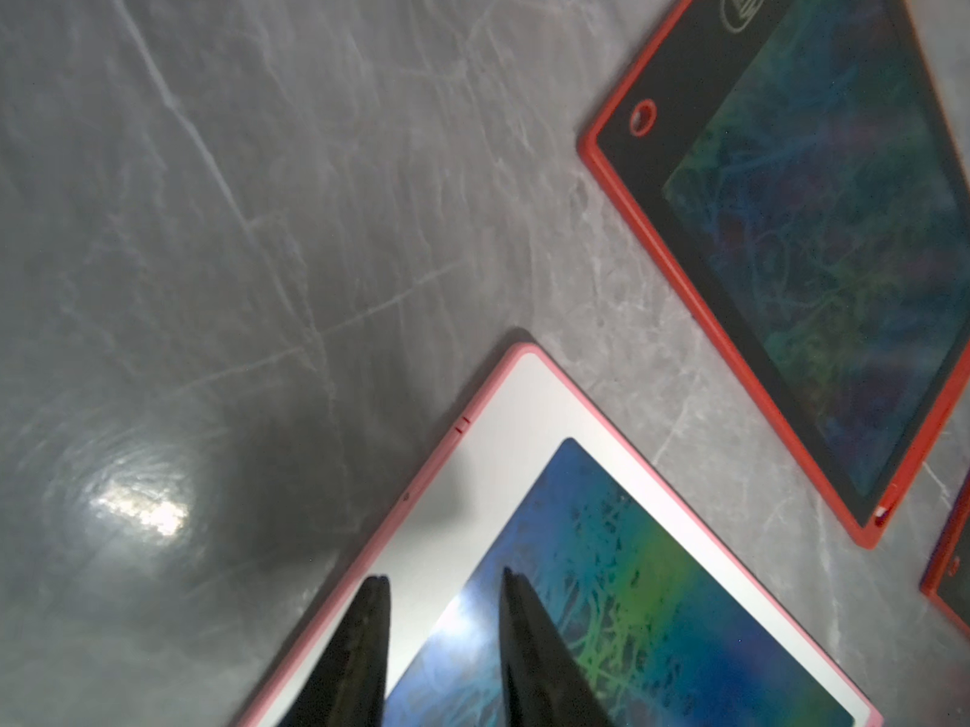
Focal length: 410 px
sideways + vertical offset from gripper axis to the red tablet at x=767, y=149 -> right by 10.7 centimetres; up by 8.6 centimetres
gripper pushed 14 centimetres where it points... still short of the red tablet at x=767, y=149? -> no
